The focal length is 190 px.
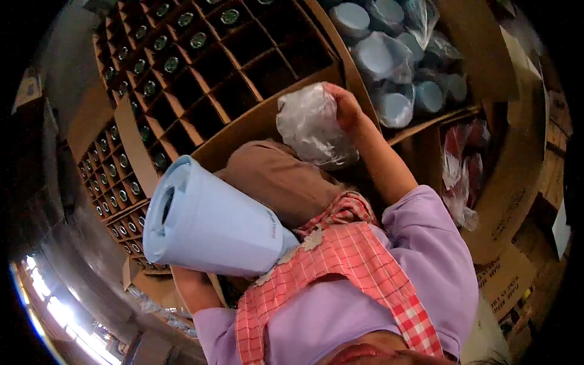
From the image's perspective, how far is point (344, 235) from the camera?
0.253m

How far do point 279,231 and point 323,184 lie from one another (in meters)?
0.127

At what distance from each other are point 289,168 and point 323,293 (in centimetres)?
20.0

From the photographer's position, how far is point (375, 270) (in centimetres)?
18.3

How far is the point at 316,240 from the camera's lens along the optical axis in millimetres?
265

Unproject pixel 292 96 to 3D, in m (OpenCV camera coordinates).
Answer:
(0.007, -0.162, 0.323)

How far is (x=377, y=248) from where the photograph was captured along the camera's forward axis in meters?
0.206

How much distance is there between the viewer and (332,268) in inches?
7.85

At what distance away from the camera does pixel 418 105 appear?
1.333 ft

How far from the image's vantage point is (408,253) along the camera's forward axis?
182 mm

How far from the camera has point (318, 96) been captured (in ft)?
1.040

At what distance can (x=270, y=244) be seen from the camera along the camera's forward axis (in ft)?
0.850

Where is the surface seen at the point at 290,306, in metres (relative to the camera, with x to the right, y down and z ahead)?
(0.002, 0.152, 0.197)

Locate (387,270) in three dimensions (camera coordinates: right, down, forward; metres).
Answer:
(0.111, 0.097, 0.174)

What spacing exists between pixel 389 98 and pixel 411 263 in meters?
0.403
